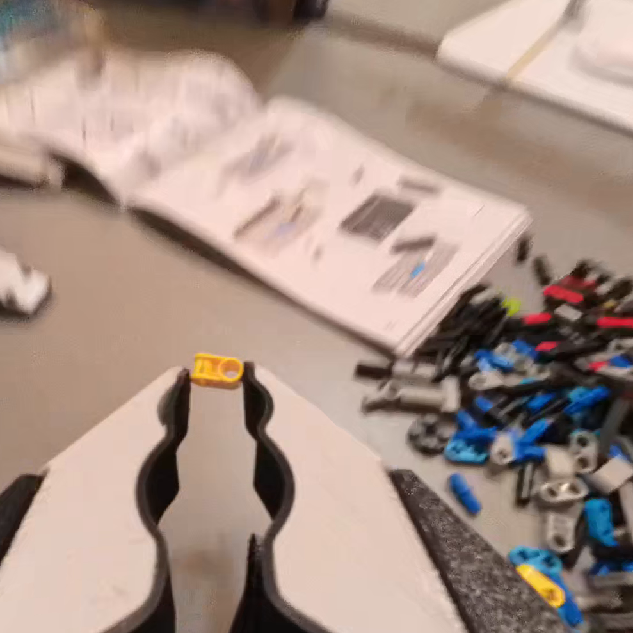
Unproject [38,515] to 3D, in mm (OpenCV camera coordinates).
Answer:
(-46, 32, 73)

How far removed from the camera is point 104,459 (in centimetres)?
8.8

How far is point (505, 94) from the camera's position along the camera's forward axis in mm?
414

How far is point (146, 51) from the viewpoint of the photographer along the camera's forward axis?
1.477 ft

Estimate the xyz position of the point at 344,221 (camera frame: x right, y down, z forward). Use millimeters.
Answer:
(11, -46, 302)

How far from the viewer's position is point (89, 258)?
0.908ft

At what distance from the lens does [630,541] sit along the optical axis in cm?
18.5

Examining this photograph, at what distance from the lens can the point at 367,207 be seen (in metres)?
0.312

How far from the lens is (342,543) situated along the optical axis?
3.01 inches

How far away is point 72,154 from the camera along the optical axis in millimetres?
308

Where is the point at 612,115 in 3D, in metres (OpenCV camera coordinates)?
(0.173, -0.114, 0.389)

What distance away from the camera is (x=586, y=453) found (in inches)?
8.10
